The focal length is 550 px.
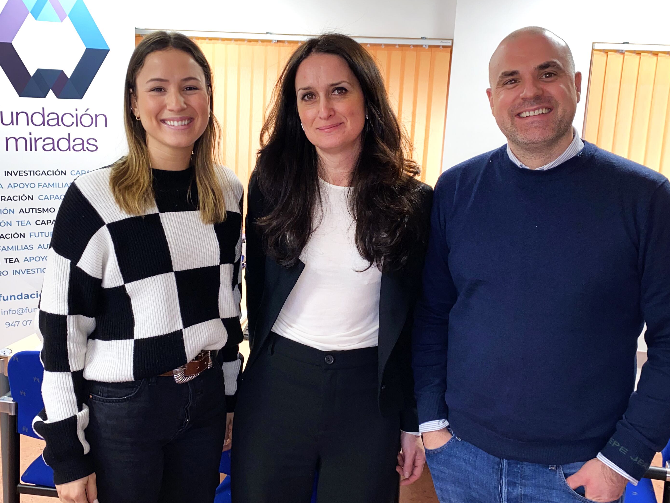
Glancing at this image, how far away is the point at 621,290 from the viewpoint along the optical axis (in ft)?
3.68

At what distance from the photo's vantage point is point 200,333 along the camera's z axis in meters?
1.29

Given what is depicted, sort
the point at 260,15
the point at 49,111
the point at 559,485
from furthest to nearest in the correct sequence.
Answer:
the point at 260,15
the point at 49,111
the point at 559,485

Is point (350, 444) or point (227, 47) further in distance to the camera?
point (227, 47)

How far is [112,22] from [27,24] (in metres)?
0.46

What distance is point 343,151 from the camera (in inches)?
57.2

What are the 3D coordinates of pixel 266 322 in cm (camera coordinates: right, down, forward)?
(-17, 18, 139)

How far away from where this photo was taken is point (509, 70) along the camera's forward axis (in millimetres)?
1222

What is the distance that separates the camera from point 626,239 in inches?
43.6

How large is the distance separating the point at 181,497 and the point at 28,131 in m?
2.68

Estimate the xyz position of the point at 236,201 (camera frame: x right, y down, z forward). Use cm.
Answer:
(-26, -13, 146)

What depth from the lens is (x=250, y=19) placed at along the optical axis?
3801 mm

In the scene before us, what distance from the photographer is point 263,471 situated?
134cm

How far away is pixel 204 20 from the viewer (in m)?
3.83

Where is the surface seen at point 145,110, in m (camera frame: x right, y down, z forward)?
(-0.45, -0.33, 1.29)

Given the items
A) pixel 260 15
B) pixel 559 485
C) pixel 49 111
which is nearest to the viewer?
pixel 559 485

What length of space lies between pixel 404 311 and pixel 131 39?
278 centimetres

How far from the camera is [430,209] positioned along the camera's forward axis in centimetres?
146

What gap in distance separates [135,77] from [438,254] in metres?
0.86

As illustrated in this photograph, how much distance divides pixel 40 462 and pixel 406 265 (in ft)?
4.24

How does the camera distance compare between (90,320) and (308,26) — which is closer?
(90,320)

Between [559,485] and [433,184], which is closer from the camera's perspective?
[559,485]

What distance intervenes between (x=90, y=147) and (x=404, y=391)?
273 cm
